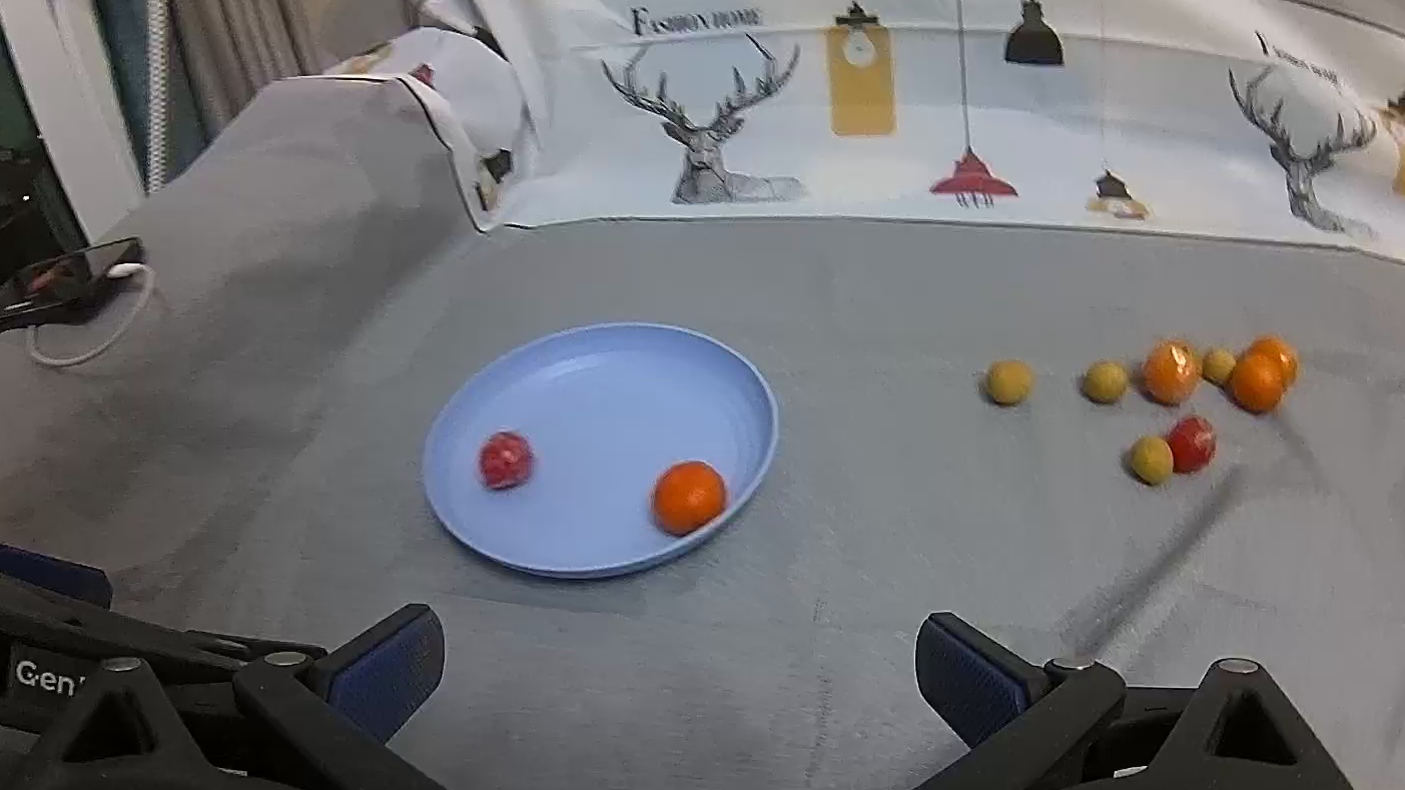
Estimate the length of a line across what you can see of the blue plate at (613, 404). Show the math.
True span ≈ 20.3 cm
Edges: (424, 450), (774, 450)
Apparent span = 774 - 424 = 350 px
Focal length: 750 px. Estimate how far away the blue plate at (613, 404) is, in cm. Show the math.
Distance from the camera = focal length × true span / apparent span = 750 × 20.3 / 350 = 43.5 cm
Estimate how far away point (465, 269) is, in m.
0.635
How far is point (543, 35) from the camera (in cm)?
68.6
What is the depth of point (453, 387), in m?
0.509
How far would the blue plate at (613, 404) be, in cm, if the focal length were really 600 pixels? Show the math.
Distance from the camera = focal length × true span / apparent span = 600 × 20.3 / 350 = 34.8 cm
